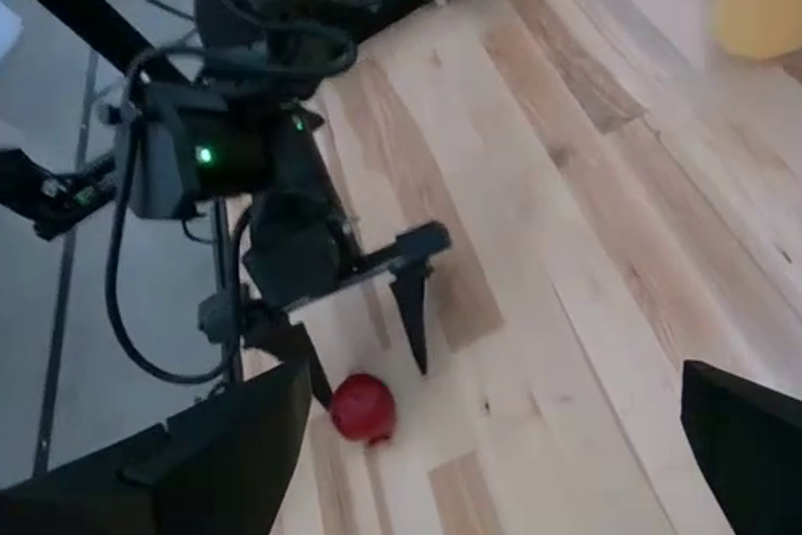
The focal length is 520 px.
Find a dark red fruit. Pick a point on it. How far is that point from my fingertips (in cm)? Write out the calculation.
Where the fingertips would meet: pixel (497, 380), depth: about 10.9 cm
Dark red fruit: pixel (361, 400), depth: about 36.3 cm
Forward = object depth - fingertip depth = 36.3 - 10.9 = 25.4 cm
Right of the fingertips: about -7.0 cm
Down from the fingertips: about 5.7 cm
Total distance = sqrt(forward^2 + right^2 + down^2) = sqrt(25.4^2 + (-7.0)^2 + 5.7^2) = 27.0 cm
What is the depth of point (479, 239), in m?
0.425
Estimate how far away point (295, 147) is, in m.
0.348
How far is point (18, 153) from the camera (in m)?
0.617
